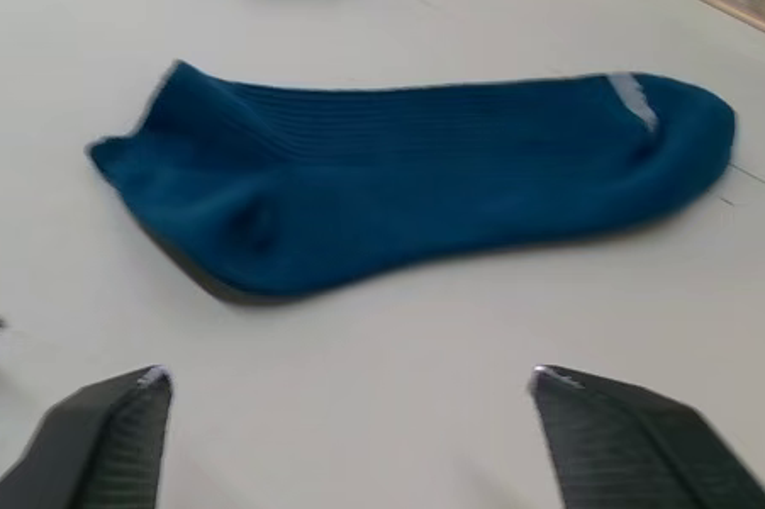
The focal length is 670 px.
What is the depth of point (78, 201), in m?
0.183
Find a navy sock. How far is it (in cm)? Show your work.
Location: (402, 170)
Edge pixels: (105, 180), (700, 193)
Apparent span = sqrt((700 - 105)^2 + (193 - 180)^2) = 595 px
Real span ≈ 18.8 cm
Distance = focal length * real span / apparent span = 670 * 18.8 / 595 = 21.2 cm
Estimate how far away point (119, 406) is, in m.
0.079
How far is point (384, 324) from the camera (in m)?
0.170
